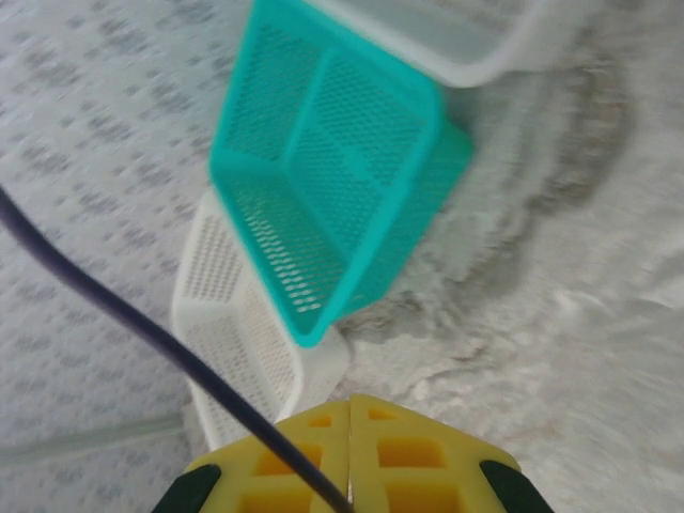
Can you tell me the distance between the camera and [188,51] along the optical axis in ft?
1.700

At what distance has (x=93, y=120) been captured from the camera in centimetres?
51.8

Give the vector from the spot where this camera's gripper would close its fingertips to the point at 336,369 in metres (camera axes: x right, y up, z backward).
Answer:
(-0.009, -0.090, -0.374)

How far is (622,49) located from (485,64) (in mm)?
116

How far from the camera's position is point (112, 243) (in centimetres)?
64.1

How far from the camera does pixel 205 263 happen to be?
2.204 feet

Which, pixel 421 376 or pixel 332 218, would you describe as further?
pixel 332 218

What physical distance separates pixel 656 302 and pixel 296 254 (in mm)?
343

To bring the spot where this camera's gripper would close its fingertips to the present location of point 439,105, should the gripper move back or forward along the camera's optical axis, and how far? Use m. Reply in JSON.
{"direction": "forward", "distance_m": 0.182}

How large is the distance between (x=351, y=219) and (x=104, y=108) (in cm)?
33.8

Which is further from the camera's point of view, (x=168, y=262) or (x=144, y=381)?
(x=144, y=381)

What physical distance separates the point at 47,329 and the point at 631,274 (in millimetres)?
807

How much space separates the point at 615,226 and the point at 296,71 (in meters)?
0.427

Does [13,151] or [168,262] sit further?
[168,262]

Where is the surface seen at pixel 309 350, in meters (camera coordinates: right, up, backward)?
(-0.034, -0.094, -0.421)

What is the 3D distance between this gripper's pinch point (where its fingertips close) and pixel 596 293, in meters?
0.266

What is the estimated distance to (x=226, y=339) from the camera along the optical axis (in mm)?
691

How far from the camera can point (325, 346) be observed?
0.457 meters

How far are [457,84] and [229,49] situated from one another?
39.1 centimetres

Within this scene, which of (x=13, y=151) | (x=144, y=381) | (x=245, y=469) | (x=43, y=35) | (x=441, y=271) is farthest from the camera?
(x=144, y=381)

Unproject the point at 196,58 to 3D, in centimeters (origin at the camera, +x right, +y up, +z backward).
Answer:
(-18.8, 25.4, -52.8)

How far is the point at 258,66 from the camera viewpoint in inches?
20.82

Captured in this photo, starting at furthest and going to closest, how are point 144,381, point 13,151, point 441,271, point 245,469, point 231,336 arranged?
point 144,381, point 231,336, point 13,151, point 441,271, point 245,469

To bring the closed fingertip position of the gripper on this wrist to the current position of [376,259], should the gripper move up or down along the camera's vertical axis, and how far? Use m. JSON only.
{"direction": "up", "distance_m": 0.034}

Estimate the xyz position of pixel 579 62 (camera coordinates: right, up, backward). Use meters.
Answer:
(0.173, 0.142, -0.302)

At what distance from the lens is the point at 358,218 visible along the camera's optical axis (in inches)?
19.23

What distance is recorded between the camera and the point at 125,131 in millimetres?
545
